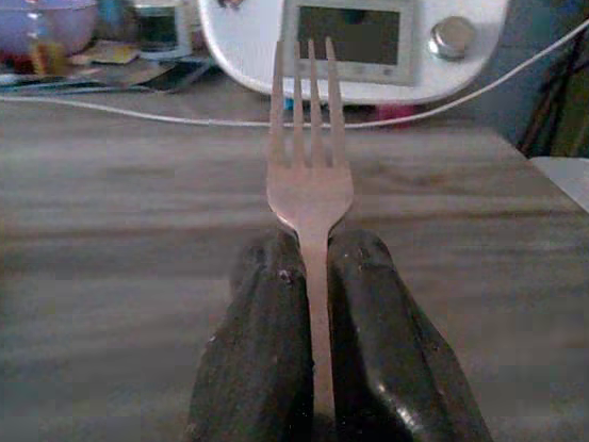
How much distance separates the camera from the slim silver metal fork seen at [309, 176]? 12.8 cm
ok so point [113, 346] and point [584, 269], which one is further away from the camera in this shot Point [584, 269]
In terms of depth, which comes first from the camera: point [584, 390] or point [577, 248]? Point [584, 390]
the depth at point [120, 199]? 23.5 cm
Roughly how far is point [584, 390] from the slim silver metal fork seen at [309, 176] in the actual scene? 12.5 cm
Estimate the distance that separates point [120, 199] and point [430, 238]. 16.9 cm
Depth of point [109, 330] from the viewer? 15.7 cm
